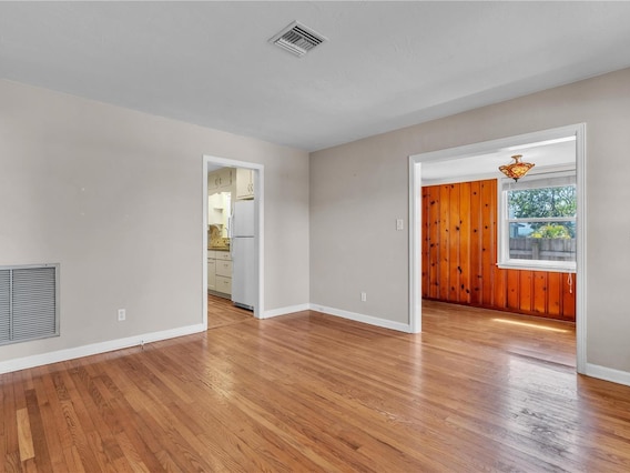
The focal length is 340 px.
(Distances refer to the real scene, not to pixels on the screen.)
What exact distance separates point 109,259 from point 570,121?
4.48 meters

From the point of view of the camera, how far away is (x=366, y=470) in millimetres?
1681

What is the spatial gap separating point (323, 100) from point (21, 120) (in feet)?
8.83

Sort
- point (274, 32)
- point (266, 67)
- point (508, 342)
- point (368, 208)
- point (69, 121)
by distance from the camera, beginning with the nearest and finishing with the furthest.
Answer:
point (274, 32), point (266, 67), point (69, 121), point (508, 342), point (368, 208)

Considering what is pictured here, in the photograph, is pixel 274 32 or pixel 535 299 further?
pixel 535 299

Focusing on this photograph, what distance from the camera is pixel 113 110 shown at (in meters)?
3.46

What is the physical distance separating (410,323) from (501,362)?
3.67 ft

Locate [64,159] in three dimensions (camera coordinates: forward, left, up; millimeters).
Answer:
(3170, 2339, 721)

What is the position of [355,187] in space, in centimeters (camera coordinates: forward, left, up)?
(476, -57, 69)

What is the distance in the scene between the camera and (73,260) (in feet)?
10.5

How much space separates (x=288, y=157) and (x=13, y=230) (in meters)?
3.34

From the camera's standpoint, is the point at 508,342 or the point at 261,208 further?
the point at 261,208

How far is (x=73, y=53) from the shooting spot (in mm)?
2459

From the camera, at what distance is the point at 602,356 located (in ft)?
9.10

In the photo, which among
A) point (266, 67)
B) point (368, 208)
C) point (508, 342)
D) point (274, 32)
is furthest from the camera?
point (368, 208)

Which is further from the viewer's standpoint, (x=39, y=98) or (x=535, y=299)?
(x=535, y=299)

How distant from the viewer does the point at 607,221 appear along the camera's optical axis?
275cm

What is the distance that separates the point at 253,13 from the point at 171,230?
2.58 m

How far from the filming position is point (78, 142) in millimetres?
3250

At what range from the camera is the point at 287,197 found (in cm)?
515

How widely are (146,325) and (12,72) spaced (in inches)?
101

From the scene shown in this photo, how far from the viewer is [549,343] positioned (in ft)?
12.3

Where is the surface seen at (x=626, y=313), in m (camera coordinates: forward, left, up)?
(2.67, -2.45, -0.61)
